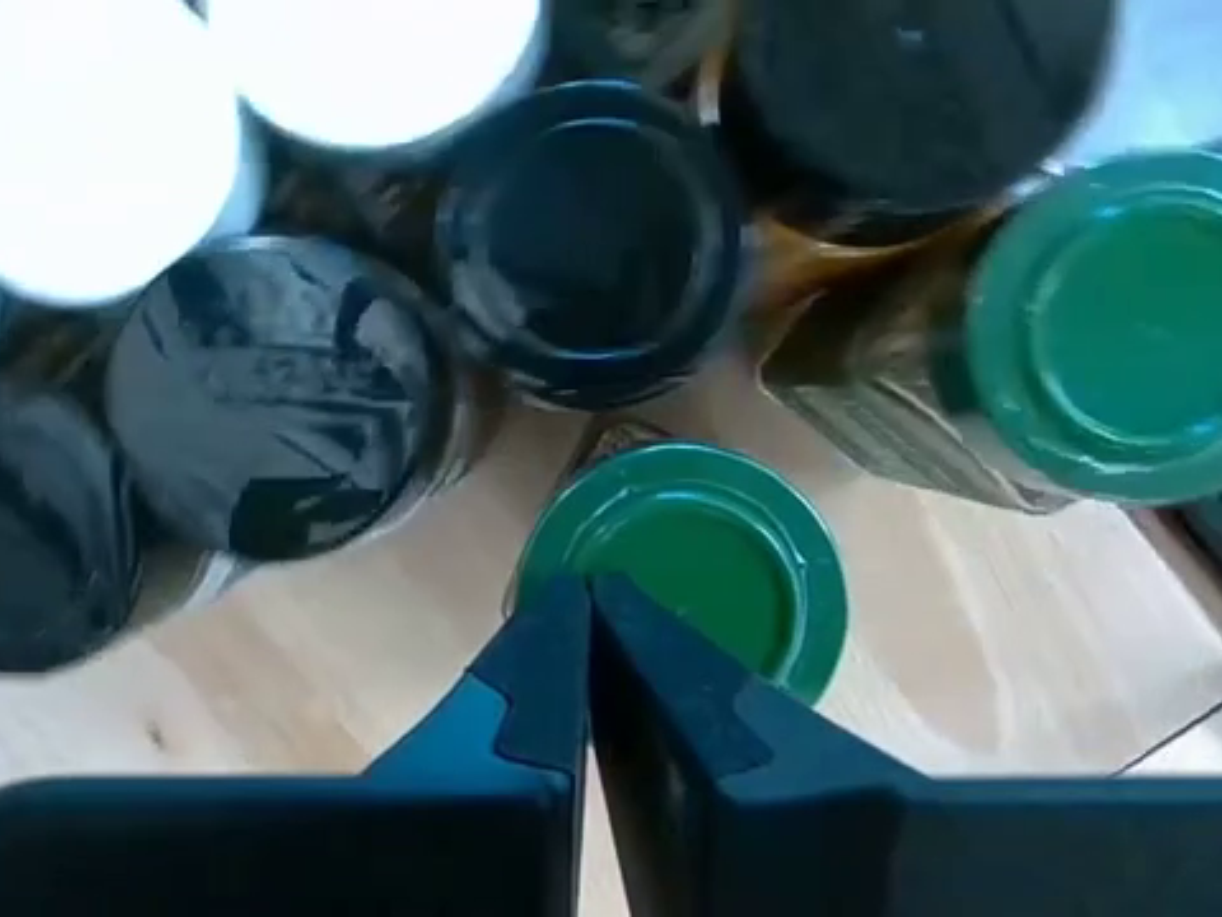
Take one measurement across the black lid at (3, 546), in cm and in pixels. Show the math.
Real span ≈ 4.1 cm
Endpoints: (3, 388), (3, 671)
Apparent span = 671 - 388 = 283 px
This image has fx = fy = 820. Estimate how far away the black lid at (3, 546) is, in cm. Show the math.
Distance = focal length * real span / apparent span = 820 * 4.1 / 283 = 11.9 cm
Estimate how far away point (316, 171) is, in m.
0.115
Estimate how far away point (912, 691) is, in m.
0.205
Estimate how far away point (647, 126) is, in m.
0.103
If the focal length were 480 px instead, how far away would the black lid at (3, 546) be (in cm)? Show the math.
Distance = focal length * real span / apparent span = 480 * 4.1 / 283 = 7.0 cm
